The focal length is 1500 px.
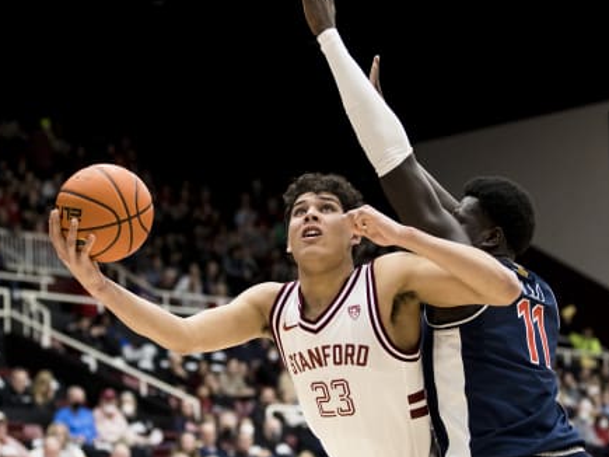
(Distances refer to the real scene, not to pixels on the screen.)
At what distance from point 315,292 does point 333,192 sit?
0.33m

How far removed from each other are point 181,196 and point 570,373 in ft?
23.3

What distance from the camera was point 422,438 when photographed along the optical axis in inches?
186

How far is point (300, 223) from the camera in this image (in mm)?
4860

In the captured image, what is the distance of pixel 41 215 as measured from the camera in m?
21.6

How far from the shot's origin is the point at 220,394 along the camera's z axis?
17219 millimetres

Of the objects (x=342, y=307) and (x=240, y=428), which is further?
(x=240, y=428)

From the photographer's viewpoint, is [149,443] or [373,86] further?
[149,443]

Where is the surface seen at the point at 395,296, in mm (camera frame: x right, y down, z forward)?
(286, 214, 4718)

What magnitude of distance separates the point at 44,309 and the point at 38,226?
374 cm

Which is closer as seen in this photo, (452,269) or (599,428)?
(452,269)

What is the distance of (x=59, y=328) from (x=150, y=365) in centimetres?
137

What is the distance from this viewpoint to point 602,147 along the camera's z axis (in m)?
27.8

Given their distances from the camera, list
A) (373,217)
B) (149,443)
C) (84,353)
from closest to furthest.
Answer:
1. (373,217)
2. (149,443)
3. (84,353)

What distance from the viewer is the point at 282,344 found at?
496cm

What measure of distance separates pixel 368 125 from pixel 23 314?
46.3ft

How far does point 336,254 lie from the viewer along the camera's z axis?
15.9 ft

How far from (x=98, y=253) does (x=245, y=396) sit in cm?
1251

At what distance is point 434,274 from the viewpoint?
449 cm

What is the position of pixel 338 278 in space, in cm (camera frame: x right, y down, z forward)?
(11, 16, 489)

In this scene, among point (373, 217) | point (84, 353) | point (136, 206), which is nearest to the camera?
point (373, 217)

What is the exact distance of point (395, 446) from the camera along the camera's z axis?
15.5 feet

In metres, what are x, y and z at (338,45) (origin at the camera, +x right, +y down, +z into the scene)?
(0.11, -0.58, 4.76)
